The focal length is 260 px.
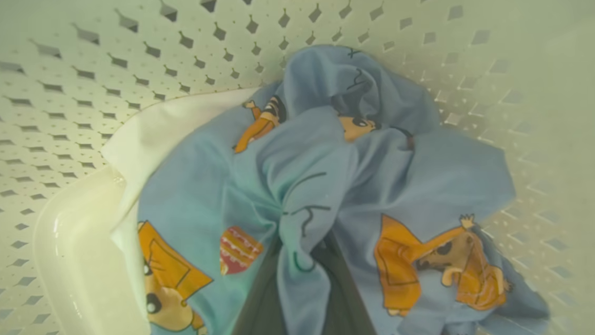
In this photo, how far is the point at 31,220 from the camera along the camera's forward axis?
0.428 feet

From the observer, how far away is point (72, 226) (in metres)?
0.150

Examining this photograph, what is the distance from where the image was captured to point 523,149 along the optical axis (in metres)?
0.163

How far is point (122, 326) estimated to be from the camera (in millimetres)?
161

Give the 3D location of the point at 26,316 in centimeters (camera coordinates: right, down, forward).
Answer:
(-14.7, 8.0, 13.7)

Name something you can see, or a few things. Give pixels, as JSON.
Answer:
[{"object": "clothes", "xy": [422, 180]}]

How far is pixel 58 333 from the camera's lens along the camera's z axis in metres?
0.149

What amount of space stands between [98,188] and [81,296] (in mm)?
71

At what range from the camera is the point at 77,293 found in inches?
6.25

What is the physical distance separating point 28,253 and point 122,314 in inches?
2.44

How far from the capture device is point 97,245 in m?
0.159

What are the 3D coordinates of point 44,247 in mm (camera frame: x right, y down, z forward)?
(-140, 44, 145)

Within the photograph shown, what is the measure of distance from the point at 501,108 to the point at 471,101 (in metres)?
0.023

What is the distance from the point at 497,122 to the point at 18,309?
0.994ft

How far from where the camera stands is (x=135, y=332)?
0.530 feet
